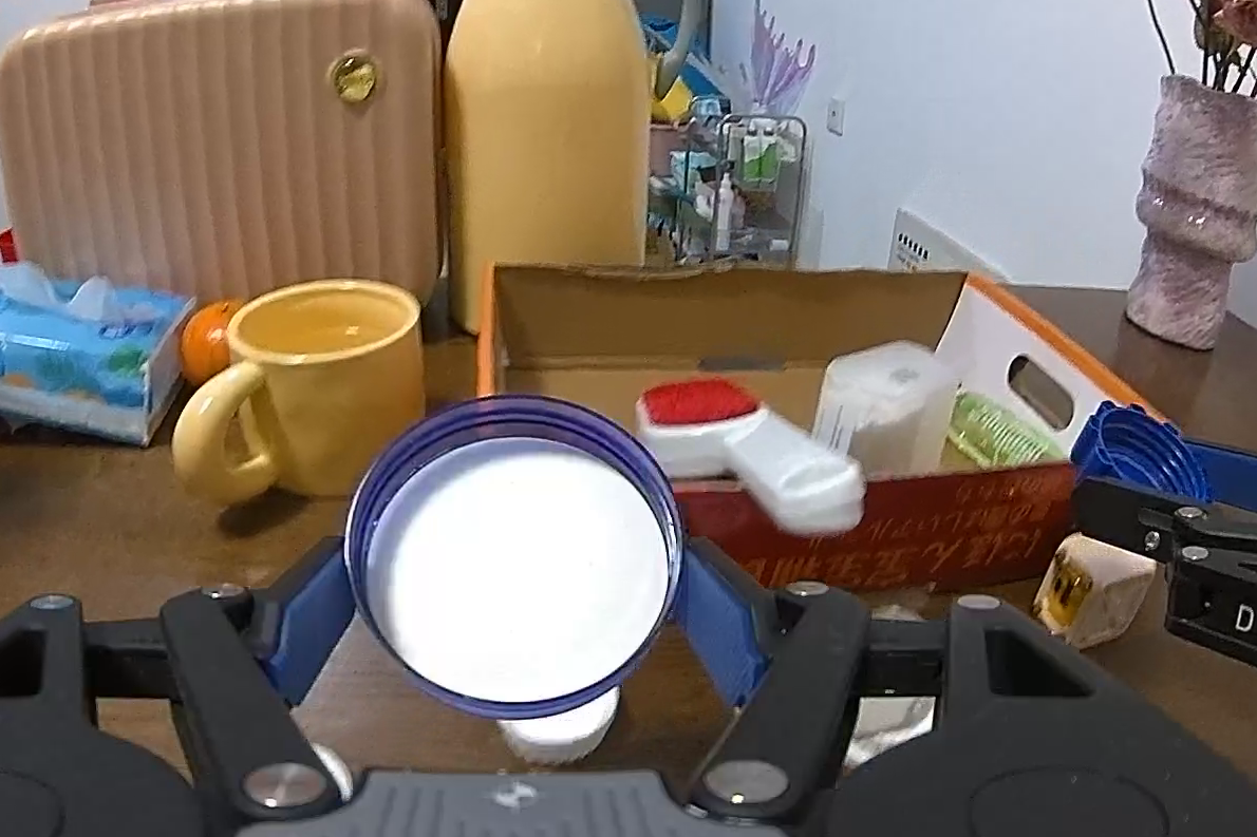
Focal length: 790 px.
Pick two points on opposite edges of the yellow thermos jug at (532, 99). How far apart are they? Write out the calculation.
True span: about 13.4 cm
Edges: (445, 92), (650, 110)
Apparent span = sqrt((650 - 445)^2 + (110 - 92)^2) = 206 px
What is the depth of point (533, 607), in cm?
14.4
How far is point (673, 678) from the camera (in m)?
0.271
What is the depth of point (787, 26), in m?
2.057
